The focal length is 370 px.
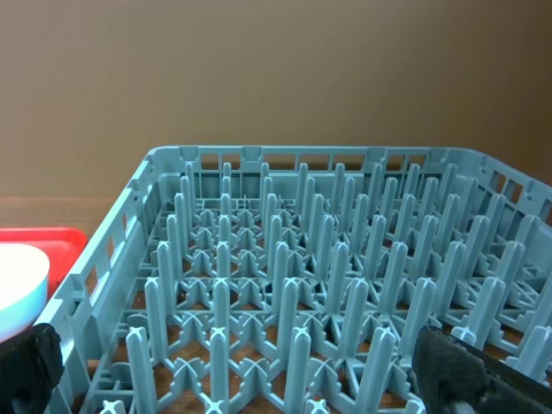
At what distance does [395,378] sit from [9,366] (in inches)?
11.62

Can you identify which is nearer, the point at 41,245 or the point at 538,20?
the point at 41,245

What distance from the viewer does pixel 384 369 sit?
25.5cm

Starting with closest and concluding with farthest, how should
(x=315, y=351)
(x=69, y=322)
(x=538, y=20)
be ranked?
(x=69, y=322) → (x=315, y=351) → (x=538, y=20)

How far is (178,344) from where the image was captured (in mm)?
318

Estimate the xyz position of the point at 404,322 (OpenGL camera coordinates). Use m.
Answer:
(0.118, -0.108, -0.361)

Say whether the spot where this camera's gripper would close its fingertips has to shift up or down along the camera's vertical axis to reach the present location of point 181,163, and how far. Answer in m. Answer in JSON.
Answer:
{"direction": "up", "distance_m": 0.100}

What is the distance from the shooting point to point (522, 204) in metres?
0.49

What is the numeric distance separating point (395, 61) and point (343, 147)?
0.15 m

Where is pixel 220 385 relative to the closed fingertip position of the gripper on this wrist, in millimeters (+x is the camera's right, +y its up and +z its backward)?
(-28, -87, -157)

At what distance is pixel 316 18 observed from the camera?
1.749ft

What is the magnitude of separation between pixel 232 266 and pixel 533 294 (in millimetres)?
320

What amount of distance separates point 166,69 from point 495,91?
0.50 metres

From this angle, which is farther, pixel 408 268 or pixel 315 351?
pixel 408 268

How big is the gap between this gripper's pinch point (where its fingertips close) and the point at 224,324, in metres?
0.27

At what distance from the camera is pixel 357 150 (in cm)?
57.6

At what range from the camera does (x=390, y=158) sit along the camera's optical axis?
592mm

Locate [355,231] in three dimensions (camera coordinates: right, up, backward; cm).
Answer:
(9.5, -3.0, -46.2)

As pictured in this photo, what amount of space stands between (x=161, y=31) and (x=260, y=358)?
17.87 inches

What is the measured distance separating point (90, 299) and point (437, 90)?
1.846 ft

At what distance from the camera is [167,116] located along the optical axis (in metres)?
0.57

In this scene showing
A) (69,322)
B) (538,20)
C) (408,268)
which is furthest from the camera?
(538,20)

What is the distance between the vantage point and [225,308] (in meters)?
0.35

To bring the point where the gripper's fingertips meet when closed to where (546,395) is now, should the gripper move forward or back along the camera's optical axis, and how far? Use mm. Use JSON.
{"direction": "back", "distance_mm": 28}

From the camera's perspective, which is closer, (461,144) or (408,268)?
(408,268)

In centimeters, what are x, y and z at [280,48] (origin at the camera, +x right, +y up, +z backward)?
(0.5, 23.0, -54.5)

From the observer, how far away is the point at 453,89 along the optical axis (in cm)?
59.8
